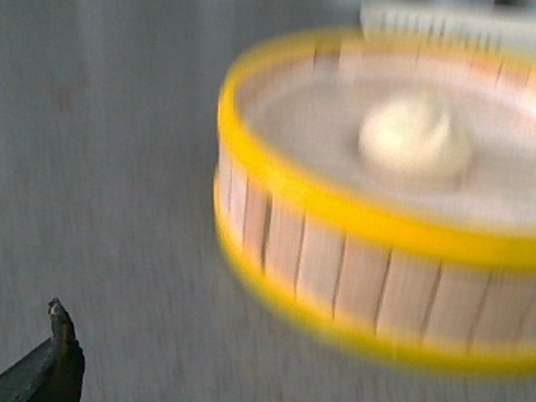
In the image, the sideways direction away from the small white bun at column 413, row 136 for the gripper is left.
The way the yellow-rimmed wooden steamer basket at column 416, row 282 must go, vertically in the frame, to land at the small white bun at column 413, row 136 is up.
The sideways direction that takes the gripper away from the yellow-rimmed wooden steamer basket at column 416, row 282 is left.
